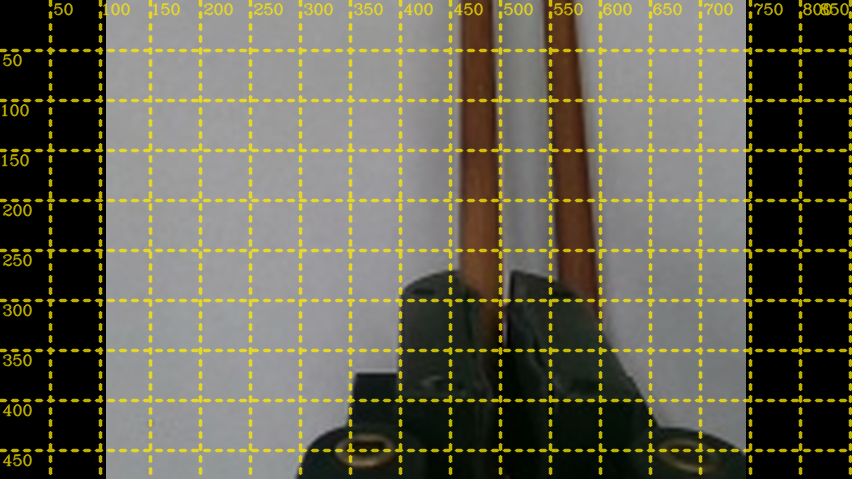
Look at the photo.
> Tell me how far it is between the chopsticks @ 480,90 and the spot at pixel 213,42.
56 millimetres.
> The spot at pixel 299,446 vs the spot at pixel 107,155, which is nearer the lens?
The spot at pixel 299,446.
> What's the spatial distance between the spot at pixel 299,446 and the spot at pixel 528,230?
53 millimetres.
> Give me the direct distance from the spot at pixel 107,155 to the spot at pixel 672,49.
111 millimetres.
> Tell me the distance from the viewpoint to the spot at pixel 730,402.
121 millimetres.
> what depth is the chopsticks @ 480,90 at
141 millimetres.
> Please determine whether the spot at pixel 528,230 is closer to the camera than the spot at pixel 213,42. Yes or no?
Yes.
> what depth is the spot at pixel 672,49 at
148 millimetres.
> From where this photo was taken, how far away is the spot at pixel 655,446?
67 millimetres.
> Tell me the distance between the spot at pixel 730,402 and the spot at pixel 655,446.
62 millimetres.
